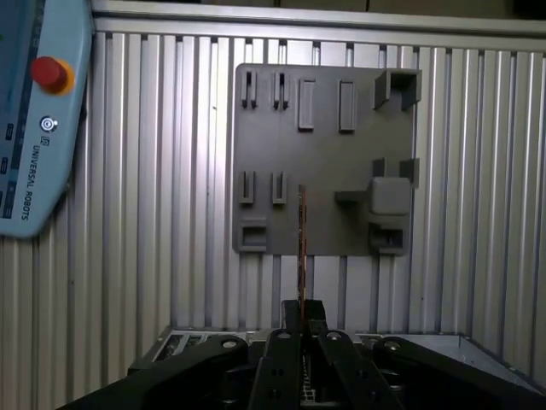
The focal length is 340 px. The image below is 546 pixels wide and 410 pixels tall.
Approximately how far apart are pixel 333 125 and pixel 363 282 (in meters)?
0.187

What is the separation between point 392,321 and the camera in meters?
0.403

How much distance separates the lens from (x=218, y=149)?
15.32 inches

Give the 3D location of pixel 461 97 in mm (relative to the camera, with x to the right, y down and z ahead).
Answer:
(224, -132, 399)

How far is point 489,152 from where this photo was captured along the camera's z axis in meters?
0.401

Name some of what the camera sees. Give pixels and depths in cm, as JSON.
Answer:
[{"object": "tray", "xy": [324, 153], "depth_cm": 38.7}, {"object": "teach pendant", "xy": [34, 111], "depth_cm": 34.7}]

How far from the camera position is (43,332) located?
0.386m

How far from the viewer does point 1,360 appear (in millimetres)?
387

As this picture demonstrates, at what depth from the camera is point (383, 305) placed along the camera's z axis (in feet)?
1.317

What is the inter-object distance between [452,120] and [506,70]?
8.9cm

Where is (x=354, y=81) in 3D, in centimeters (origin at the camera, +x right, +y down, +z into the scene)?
(9.1, -14.2, 37.6)

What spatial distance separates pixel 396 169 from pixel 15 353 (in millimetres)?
491

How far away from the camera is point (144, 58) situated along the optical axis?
0.384 meters

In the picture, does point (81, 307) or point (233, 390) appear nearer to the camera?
point (233, 390)

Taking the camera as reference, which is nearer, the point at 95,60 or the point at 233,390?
the point at 233,390

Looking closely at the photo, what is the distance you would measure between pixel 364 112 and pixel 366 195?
158mm

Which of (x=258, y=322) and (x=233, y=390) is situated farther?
(x=258, y=322)

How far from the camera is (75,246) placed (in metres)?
0.384
